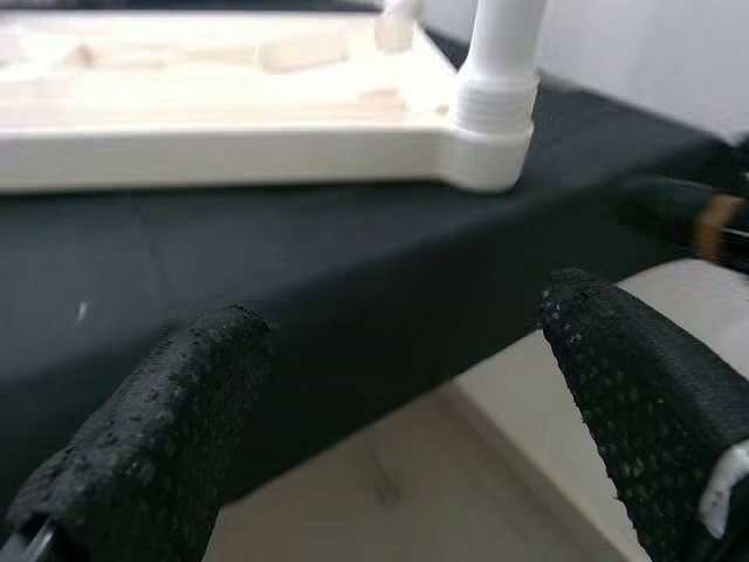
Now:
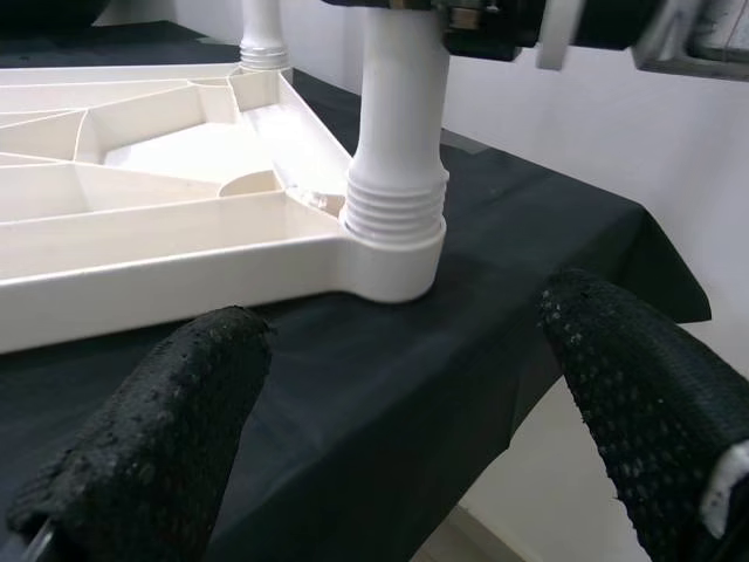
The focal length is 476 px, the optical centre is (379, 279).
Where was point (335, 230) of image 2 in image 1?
[439, 122]
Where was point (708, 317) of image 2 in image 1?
out of view
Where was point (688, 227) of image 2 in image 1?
out of view
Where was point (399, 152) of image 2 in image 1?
[499, 54]
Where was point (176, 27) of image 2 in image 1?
out of view
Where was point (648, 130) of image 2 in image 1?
out of view
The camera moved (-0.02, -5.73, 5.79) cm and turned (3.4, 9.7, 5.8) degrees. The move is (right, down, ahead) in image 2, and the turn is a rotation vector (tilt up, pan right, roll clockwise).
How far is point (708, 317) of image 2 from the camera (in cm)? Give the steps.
Same point in image 1: out of view, so can't triangulate
Estimated depth ≈ 42.0 cm
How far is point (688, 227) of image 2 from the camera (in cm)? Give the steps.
Same point in image 1: out of view, so can't triangulate
Estimated depth ≈ 40.9 cm
